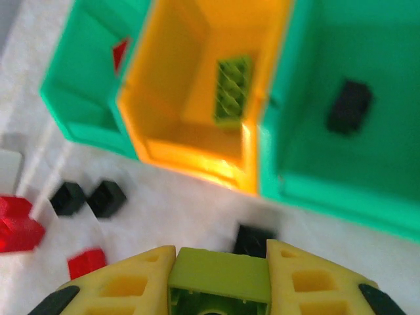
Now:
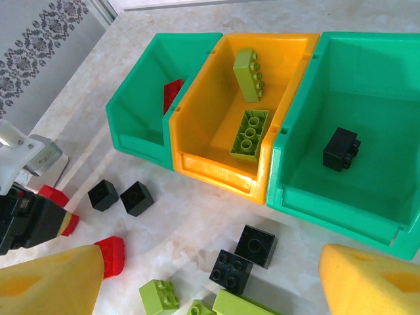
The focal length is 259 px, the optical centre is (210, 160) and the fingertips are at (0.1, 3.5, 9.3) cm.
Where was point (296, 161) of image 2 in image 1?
[293, 127]
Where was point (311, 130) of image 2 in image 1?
[307, 85]
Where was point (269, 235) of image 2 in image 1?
[268, 232]
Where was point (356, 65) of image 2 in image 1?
out of view
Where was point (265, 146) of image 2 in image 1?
[249, 127]
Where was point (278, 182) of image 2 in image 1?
[272, 169]
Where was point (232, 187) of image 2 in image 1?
[215, 177]
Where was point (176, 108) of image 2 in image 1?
[122, 85]
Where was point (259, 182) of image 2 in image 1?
[247, 170]
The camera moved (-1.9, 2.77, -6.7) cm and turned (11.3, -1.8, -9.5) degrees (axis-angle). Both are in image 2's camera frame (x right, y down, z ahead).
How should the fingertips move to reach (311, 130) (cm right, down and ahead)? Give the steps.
In image 1: (307, 85)
Lens distortion: small
Without the rotation = (307, 85) rotated by (-11.3, 1.8, 9.5) degrees = (320, 154)
Parallax in y = 154 - 130 = 24 px
Pixels from centre = 154 - 160 = -6 px
Depth = (focal length * move down - pixels from centre * move ahead) / parallax = (259 * 2.77 - (-6) * (-6.7)) / 24 = (717.43 - 40.2) / 24 = 677.23 / 24 = 28.2 cm
Right of the camera = (x - centre x) * depth / focal length = (311 - 210) * 28.2 / 259 = 11.0 cm
Down from the camera = (y - centre y) * depth / focal length = (130 - 160) * 28.2 / 259 = -3.3 cm
From the fingertips = (right, down, depth) - fingertips = (11.0, -3.3, 28.2) - (0.1, 3.5, 9.3) = (10.9, -6.8, 18.9) cm
Between the fingers? no
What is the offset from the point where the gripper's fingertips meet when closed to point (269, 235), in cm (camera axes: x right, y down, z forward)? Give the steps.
In image 1: (268, 232)
Lens distortion: small
Without the rotation = (268, 232) rotated by (-11.3, 1.8, 9.5) degrees = (263, 302)
Parallax in y = 302 - 235 = 67 px
Pixels from centre = 302 - 160 = 142 px
Depth = (focal length * move down - pixels from centre * move ahead) / parallax = (259 * 2.77 - 142 * (-6.7)) / 67 = (717.43 - (-951.4)) / 67 = 1668.83 / 67 = 24.9 cm
Right of the camera = (x - centre x) * depth / focal length = (269 - 210) * 24.9 / 259 = 5.7 cm
Down from the camera = (y - centre y) * depth / focal length = (235 - 160) * 24.9 / 259 = 7.2 cm
From the fingertips = (right, down, depth) - fingertips = (5.7, 7.2, 24.9) - (0.1, 3.5, 9.3) = (5.6, 3.7, 15.6) cm
Between the fingers? no
